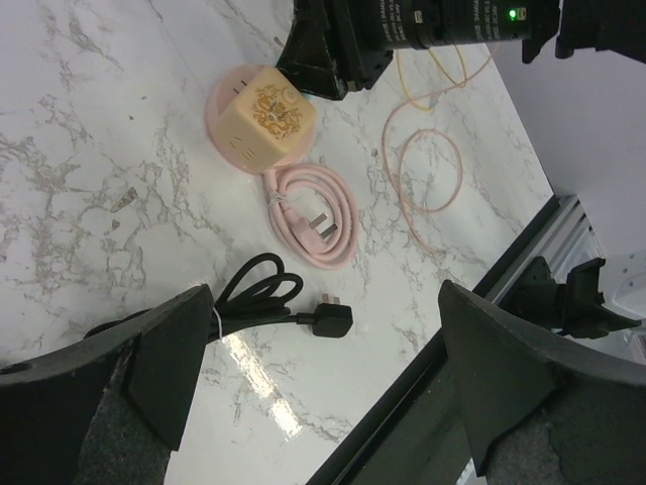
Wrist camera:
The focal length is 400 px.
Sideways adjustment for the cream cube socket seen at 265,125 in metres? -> Left by 0.045 m
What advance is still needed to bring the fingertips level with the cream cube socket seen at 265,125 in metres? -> Roughly 0.178 m
